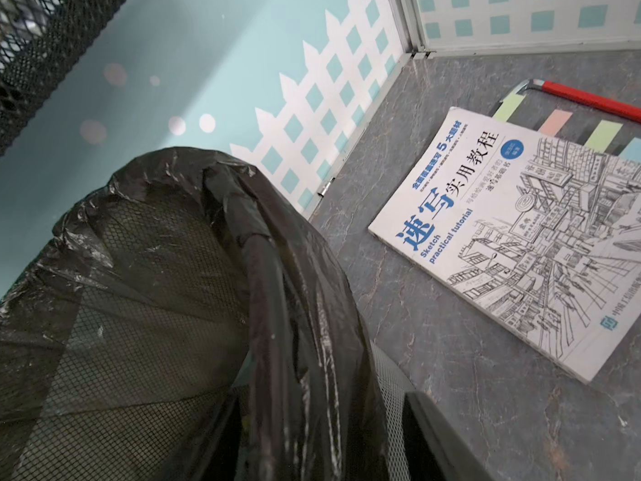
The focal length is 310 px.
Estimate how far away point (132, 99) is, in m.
0.320
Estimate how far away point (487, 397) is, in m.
0.284
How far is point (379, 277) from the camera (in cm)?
38.8
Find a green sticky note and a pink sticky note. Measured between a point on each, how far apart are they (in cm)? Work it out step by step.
Green sticky note: at (604, 133), depth: about 32.9 cm
Pink sticky note: at (558, 116), depth: about 36.1 cm
Gap across the image: about 3.8 cm
Depth gap = 36.1 - 32.9 = 3.2 cm
Straight-line distance = sqrt(gap across the image^2 + depth gap^2) = sqrt(3.8^2 + 3.2^2) = 5.0 cm
